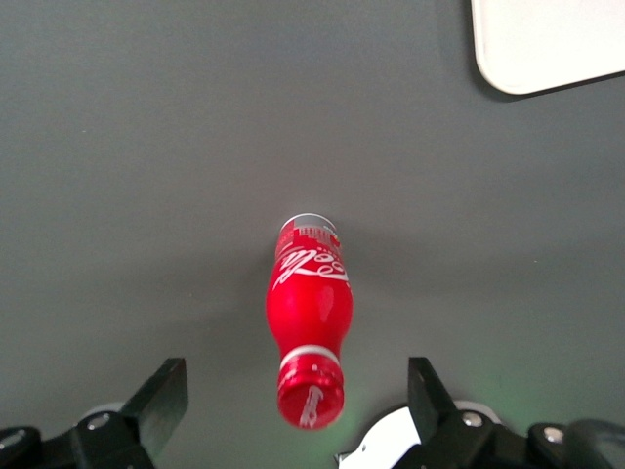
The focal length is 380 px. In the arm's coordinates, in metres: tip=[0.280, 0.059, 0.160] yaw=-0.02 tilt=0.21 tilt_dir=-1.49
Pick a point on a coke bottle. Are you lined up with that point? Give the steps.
Coke bottle: at (309, 295)
Going straight down, the gripper lands at: (293, 364)
Error right in the picture ≈ 0.007 m
Error up in the picture ≈ 0.011 m
Picture right, in the arm's axes = (cos(yaw), sin(yaw)) = (cos(-0.02), sin(-0.02)) = (1.000, -0.020)
Picture up, in the arm's axes = (-sin(yaw), cos(yaw)) = (0.020, 1.000)
Move = error right × picture right + error up × picture up = 0.007 × (1.000, -0.020) + 0.011 × (0.020, 1.000) = (0.007, 0.011) m
New position = tip + move = (0.280, 0.059) + (0.007, 0.011) = (0.287, 0.070) m
Length of the move = √(0.007² + 0.011²) = 0.013 m
Lined up (within 0.02 m)? 0.013 < 0.02, so yes
